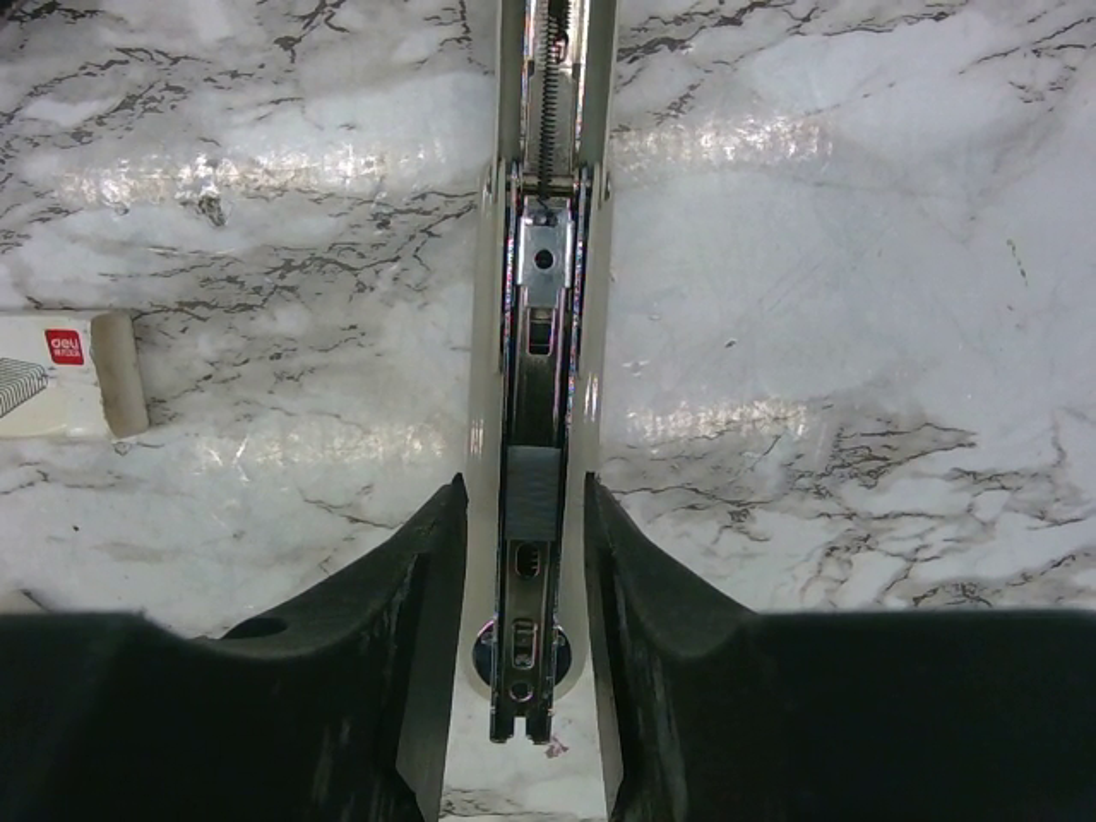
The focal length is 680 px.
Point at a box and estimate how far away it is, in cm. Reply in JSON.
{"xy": [69, 374], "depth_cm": 15.9}
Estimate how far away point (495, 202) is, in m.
0.16
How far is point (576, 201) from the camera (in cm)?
14.0
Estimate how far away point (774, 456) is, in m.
0.18
